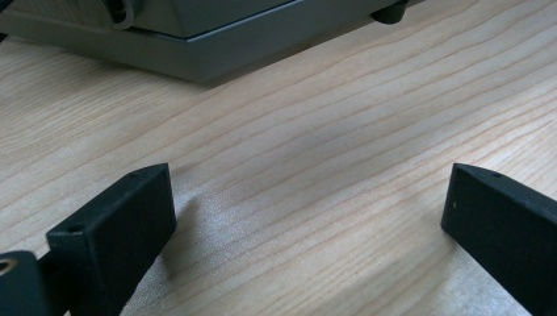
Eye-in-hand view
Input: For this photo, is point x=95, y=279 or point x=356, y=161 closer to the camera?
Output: point x=95, y=279
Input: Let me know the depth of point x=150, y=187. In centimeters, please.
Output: approx. 7.8 cm
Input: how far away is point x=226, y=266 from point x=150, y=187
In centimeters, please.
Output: approx. 4.6 cm
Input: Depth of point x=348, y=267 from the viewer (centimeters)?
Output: approx. 10.7 cm
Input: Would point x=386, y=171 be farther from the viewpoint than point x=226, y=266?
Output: yep
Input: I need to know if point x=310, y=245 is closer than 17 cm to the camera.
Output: yep
